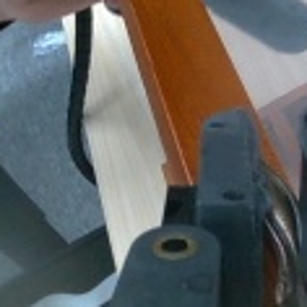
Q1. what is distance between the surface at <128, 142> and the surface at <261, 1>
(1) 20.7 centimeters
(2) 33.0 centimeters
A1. (1) 20.7 centimeters

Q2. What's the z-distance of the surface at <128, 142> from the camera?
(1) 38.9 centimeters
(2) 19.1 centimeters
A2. (1) 38.9 centimeters

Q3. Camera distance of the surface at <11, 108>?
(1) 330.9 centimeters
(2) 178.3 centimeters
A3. (2) 178.3 centimeters

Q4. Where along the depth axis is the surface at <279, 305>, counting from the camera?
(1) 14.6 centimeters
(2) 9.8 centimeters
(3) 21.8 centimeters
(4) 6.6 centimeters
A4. (2) 9.8 centimeters

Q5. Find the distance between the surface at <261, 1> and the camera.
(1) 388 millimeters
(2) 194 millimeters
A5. (2) 194 millimeters

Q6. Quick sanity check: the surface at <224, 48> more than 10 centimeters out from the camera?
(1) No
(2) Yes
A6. (2) Yes

